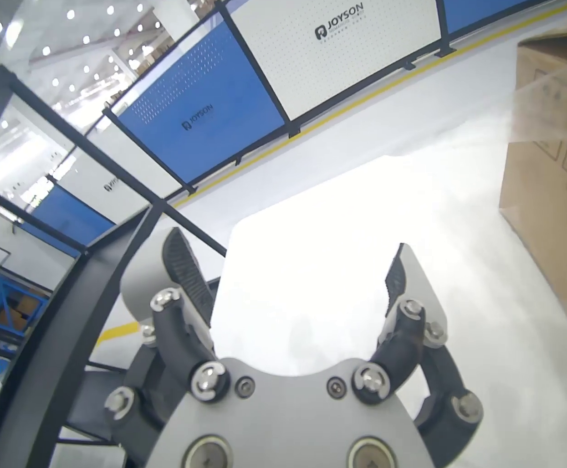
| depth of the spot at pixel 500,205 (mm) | 209 |
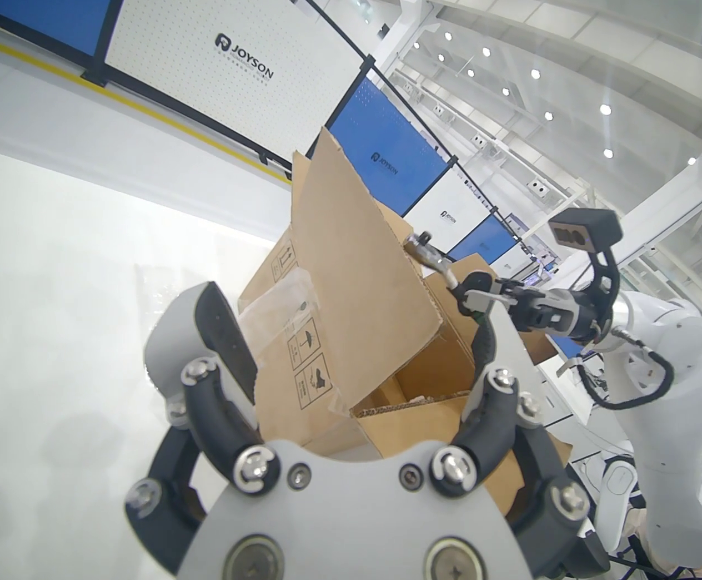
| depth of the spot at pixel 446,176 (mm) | 2946 |
